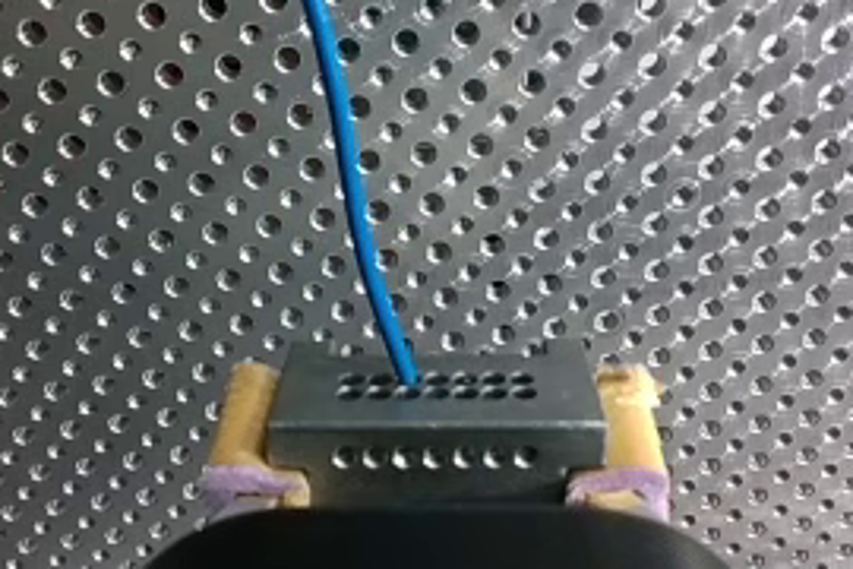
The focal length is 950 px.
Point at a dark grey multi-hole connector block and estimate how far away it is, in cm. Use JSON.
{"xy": [481, 434], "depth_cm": 11.2}
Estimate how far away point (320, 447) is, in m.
0.113
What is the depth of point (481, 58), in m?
0.318
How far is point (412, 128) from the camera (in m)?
0.329
